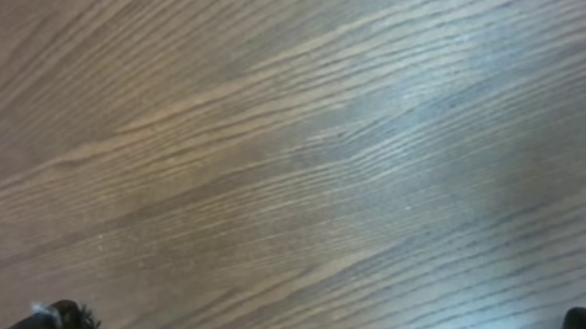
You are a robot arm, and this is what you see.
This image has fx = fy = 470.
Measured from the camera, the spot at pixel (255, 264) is 40cm away.
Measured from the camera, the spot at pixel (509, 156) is 31cm away.
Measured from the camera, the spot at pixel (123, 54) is 42cm away.
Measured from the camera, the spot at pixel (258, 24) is 36cm away.
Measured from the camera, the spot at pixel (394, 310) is 36cm away.
